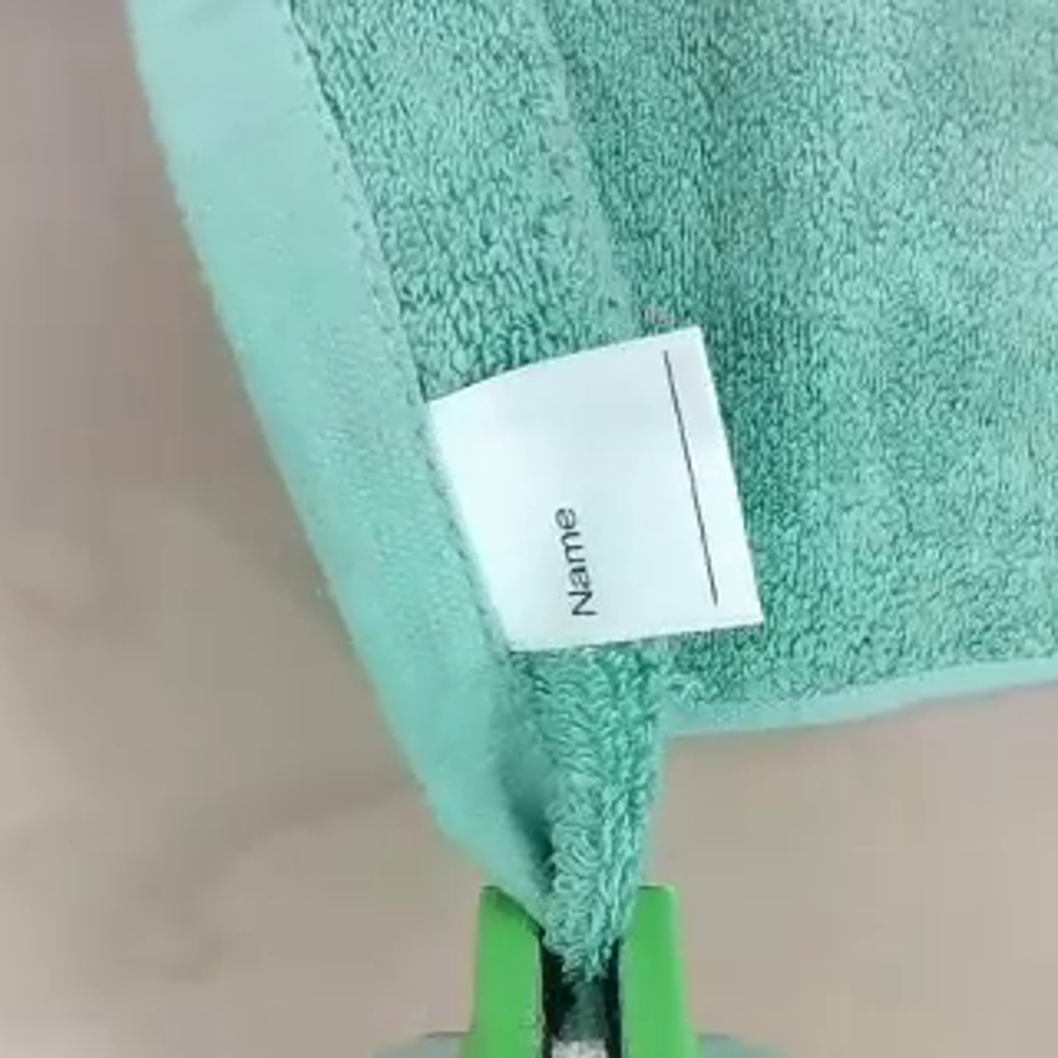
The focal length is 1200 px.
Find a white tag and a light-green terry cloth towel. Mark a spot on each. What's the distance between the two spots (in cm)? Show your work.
White tag: pixel (586, 461), depth ≈ 13.0 cm
Light-green terry cloth towel: pixel (976, 137), depth ≈ 20.7 cm
Difference across the image ≈ 11.3 cm
Depth difference = 20.7 - 13.0 = 7.7 cm
Distance = √(difference across the image² + depth difference²) = √(11.3² + 7.7²) = 13.7 cm
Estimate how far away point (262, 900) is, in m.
0.238
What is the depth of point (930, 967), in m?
0.279
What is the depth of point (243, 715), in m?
0.223
